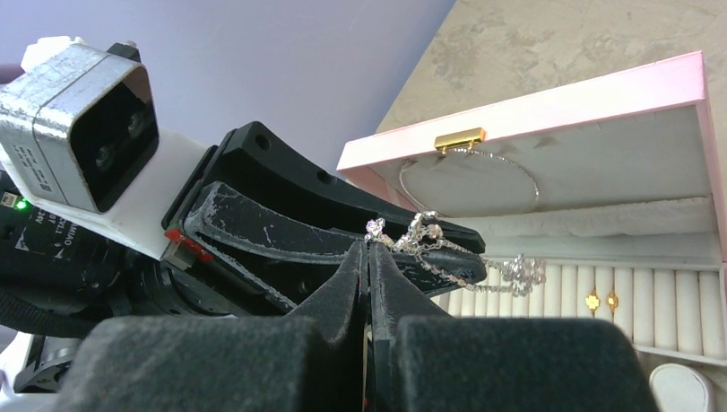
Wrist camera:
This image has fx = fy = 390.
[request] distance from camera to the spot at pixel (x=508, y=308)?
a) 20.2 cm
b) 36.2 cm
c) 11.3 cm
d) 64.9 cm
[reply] b
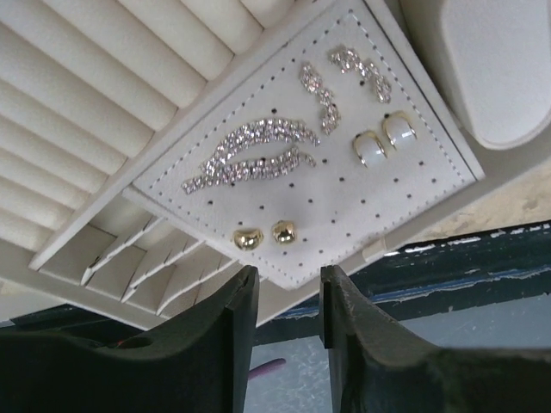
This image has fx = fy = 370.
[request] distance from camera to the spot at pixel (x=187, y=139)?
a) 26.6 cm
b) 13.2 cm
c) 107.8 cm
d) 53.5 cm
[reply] b
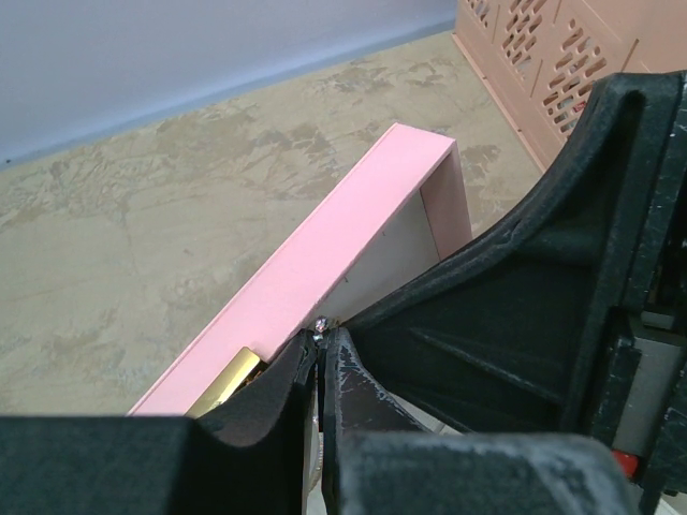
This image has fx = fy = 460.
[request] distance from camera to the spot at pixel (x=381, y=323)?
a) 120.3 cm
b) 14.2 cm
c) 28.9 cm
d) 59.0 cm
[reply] b
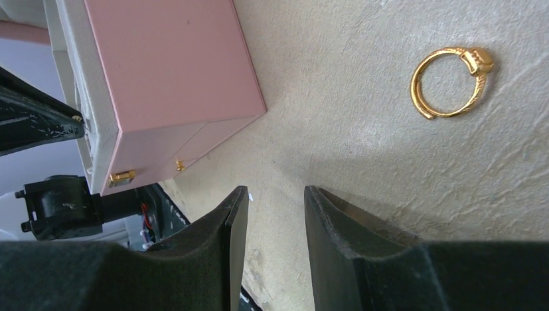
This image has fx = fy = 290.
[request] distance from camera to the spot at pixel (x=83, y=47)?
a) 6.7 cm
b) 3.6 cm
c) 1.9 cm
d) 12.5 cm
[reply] d
